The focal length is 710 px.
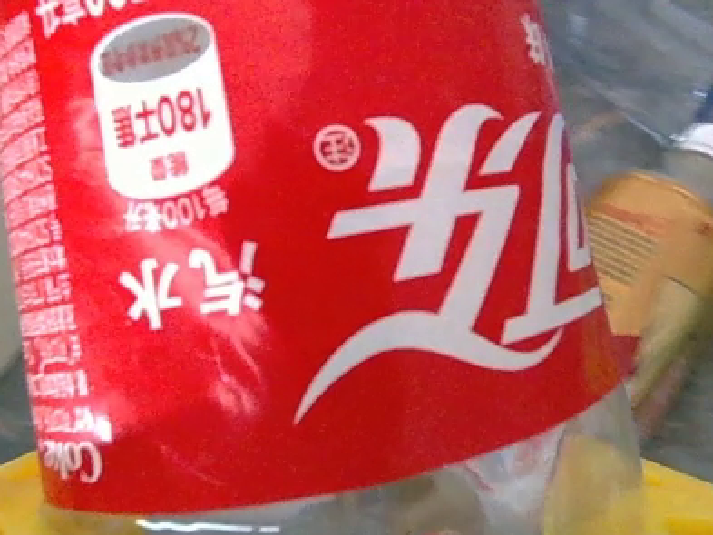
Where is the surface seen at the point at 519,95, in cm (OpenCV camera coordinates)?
(1.5, -1.6, 6.3)

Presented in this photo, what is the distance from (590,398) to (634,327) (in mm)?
199

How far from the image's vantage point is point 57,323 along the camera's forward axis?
0.060 meters

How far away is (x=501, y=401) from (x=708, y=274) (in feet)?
0.759

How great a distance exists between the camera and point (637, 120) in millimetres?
343

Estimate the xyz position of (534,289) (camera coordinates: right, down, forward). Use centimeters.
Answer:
(1.5, 0.2, 6.1)

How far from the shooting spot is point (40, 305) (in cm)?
6.1

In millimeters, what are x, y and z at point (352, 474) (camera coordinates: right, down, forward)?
(0, 15, 54)

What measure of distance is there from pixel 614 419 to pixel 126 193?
4.9 cm

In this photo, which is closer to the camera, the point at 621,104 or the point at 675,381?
the point at 675,381

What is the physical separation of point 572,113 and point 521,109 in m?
0.347

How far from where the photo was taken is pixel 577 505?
6.2cm

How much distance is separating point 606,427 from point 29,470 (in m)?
0.058

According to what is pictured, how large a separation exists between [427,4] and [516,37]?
0.038 ft

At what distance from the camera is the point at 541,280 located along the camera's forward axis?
0.203 feet

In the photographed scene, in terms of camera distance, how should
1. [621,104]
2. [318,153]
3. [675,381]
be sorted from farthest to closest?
[621,104] → [675,381] → [318,153]

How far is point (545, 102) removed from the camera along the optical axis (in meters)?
0.066

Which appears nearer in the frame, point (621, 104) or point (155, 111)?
point (155, 111)

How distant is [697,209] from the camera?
26.1 cm

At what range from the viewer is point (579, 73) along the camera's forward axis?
37.8 centimetres

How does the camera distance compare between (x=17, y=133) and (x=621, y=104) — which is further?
(x=621, y=104)

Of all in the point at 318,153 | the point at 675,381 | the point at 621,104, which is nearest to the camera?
the point at 318,153

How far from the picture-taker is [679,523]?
0.065 meters
